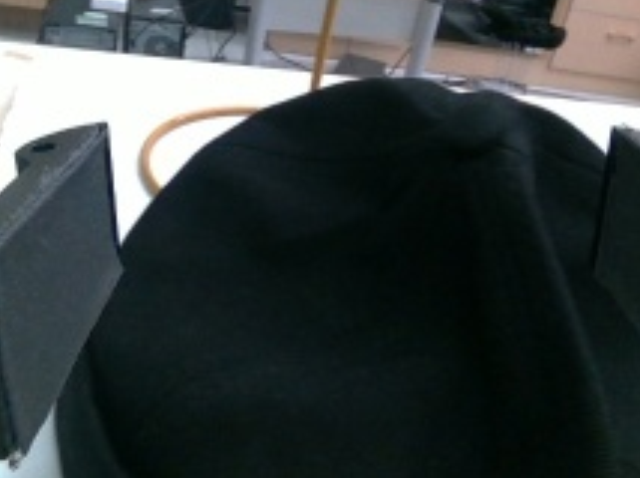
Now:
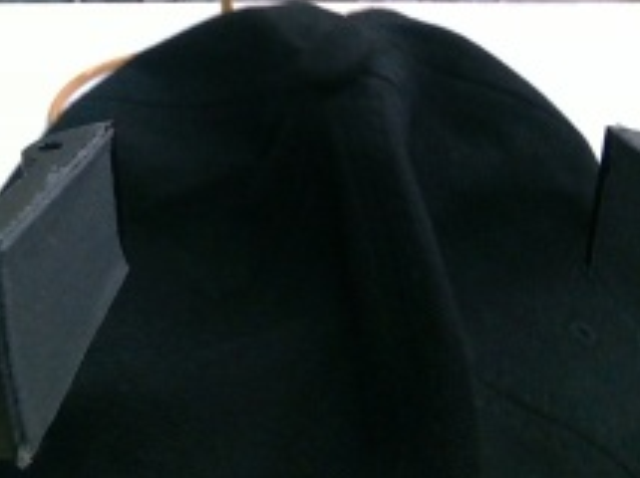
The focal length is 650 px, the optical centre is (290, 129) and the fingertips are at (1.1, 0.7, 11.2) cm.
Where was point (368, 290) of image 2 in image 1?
[502, 333]
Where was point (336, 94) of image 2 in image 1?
[472, 161]
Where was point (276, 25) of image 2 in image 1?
[407, 96]
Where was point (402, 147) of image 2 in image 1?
[537, 212]
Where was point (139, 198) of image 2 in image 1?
[265, 235]
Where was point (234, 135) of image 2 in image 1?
[361, 190]
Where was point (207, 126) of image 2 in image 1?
[334, 180]
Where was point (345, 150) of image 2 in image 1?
[481, 210]
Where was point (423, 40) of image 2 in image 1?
[540, 122]
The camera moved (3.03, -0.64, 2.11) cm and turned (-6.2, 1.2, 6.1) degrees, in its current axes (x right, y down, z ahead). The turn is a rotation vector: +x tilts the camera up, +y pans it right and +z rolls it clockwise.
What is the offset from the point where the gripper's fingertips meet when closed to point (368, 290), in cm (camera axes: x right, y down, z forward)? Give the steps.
In image 1: (502, 333)
Lens distortion: small
Corrected for the turn = (502, 333) rotated by (6.2, -1.2, -6.1) degrees = (498, 235)
Shift in x = 498 - 368 = 130 px
Pixels from centre = 498 - 290 = 208 px
Depth = (focal length * move right - pixels from centre * move ahead) / shift = (650 * 3.03 - 208 * 2.11) / 130 = (1969.5 - 438.88) / 130 = 1530.62 / 130 = 11.8 cm
Right of the camera = (x - centre x) * depth / focal length = (368 - 290) * 11.8 / 650 = 1.4 cm
Down from the camera = (y - centre y) * depth / focal length = (290 - 129) * 11.8 / 650 = 2.9 cm
From the fingertips = (right, down, depth) - fingertips = (1.4, 2.9, 11.8) - (1.1, 0.7, 11.2) = (0.3, 2.2, 0.6) cm
Would closing now pinch that exact spot? no
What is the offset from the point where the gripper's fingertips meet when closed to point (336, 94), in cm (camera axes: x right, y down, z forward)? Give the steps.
In image 1: (472, 161)
Lens distortion: small
Corrected for the turn = (472, 161) rotated by (6.2, -1.2, -6.1) degrees = (456, 72)
Shift in x = 456 - 336 = 120 px
Pixels from centre = 456 - 290 = 166 px
Depth = (focal length * move right - pixels from centre * move ahead) / shift = (650 * 3.03 - 166 * 2.11) / 120 = (1969.5 - 350.26) / 120 = 1619.24 / 120 = 13.5 cm
Right of the camera = (x - centre x) * depth / focal length = (336 - 290) * 13.5 / 650 = 1.0 cm
Down from the camera = (y - centre y) * depth / focal length = (94 - 129) * 13.5 / 650 = -0.7 cm
From the fingertips = (right, down, depth) - fingertips = (1.0, -0.7, 13.5) - (1.1, 0.7, 11.2) = (-0.1, -1.4, 2.3) cm
Would closing now pinch that exact spot? no
